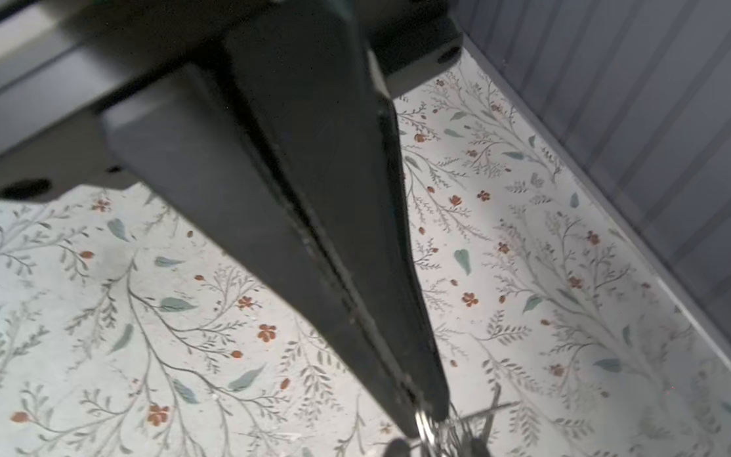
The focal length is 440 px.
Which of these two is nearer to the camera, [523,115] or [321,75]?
[321,75]

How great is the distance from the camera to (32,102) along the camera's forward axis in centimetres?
7.9

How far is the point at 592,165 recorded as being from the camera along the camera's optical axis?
60.1 centimetres

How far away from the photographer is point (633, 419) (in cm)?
39.6

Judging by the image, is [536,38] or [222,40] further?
[536,38]

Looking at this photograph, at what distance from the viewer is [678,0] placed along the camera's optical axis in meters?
0.427

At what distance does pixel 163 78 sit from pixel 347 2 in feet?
0.104

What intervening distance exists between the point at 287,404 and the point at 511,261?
0.270m

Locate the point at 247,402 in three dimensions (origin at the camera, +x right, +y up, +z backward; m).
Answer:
(-0.093, -0.133, -0.390)

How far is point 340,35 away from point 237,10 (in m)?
0.016

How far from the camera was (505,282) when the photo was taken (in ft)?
1.553

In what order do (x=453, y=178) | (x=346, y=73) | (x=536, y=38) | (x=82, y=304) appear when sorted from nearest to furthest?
(x=346, y=73), (x=82, y=304), (x=453, y=178), (x=536, y=38)

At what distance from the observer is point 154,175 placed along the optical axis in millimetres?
80

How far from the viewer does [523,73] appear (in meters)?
0.682

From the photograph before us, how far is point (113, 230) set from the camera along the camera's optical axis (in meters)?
0.472

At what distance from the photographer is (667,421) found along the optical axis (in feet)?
1.301

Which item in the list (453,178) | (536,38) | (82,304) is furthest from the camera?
(536,38)

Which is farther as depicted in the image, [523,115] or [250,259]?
[523,115]

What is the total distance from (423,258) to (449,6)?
0.382 m

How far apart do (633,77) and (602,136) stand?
0.090 meters

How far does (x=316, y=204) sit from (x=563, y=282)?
0.467 m

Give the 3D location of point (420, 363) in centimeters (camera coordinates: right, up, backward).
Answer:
(1.2, -2.5, -9.0)

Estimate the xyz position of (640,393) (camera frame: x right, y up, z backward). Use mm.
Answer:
(277, -156, -411)
